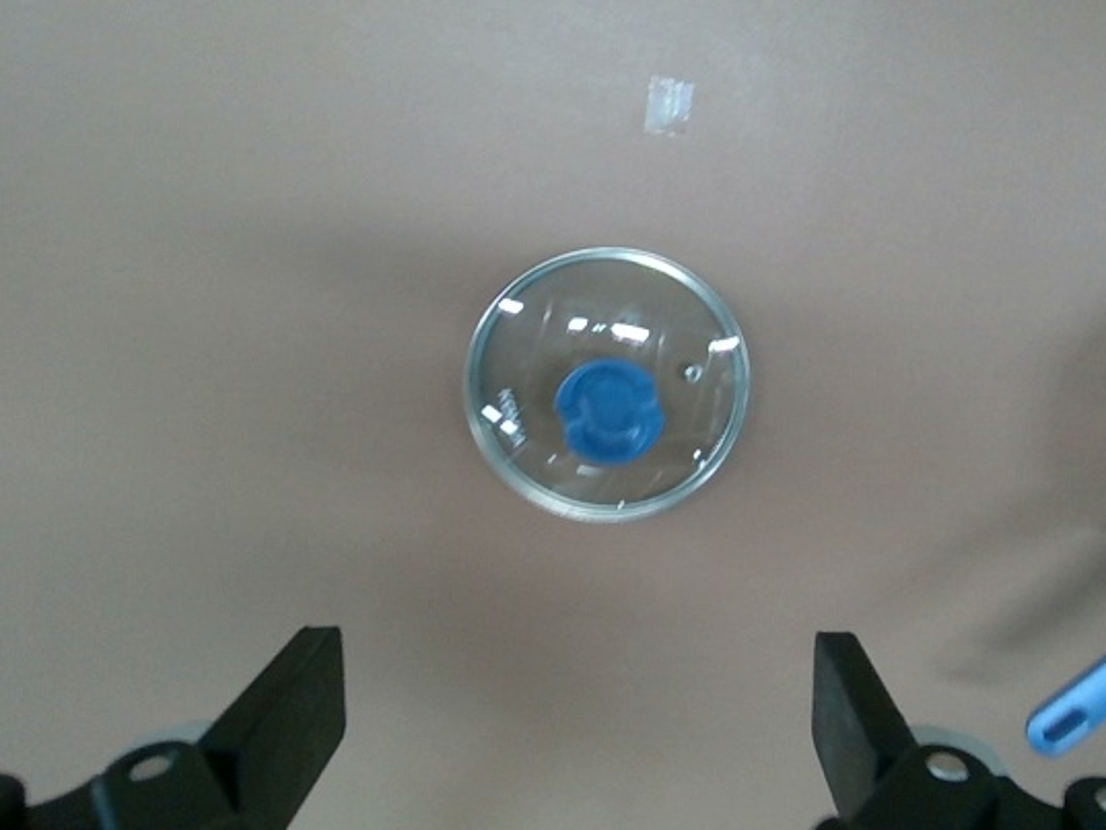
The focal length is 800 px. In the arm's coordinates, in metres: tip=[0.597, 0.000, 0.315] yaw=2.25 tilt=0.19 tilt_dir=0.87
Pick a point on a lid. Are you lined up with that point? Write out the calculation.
Lid: at (610, 361)
Spot straight below the gripper: (594, 302)
Error right in the image: about 0.008 m
Error up in the image: about -0.025 m
Image right, in the arm's axes = (cos(yaw), sin(yaw)) = (cos(2.25), sin(2.25)) = (-0.628, 0.778)
Image up, in the arm's axes = (-sin(yaw), cos(yaw)) = (-0.778, -0.628)
Move = error right * image right + error up * image up = 0.008 * (-0.628, 0.778) + (-0.025) * (-0.778, -0.628) = (0.014, 0.022) m
Goal = tip + move = (0.597, 0.000) + (0.014, 0.022) = (0.611, 0.022) m
Length of the move = sqrt(0.014^2 + 0.022^2) = 0.026 m
Lined up (within 0.02 m)? 0.026 >= 0.02, so no
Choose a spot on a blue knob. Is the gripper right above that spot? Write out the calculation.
Blue knob: at (610, 408)
Spot straight below the gripper: (594, 302)
Error right in the image: about 0.008 m
Error up in the image: about -0.049 m
Image right, in the arm's axes = (cos(yaw), sin(yaw)) = (cos(2.25), sin(2.25)) = (-0.628, 0.778)
Image up, in the arm's axes = (-sin(yaw), cos(yaw)) = (-0.778, -0.628)
Move = error right * image right + error up * image up = 0.008 * (-0.628, 0.778) + (-0.049) * (-0.778, -0.628) = (0.033, 0.037) m
Goal = tip + move = (0.597, 0.000) + (0.033, 0.037) = (0.630, 0.037) m
Length of the move = sqrt(0.033^2 + 0.037^2) = 0.050 m
Lined up (within 0.02 m)? 0.050 >= 0.02, so no
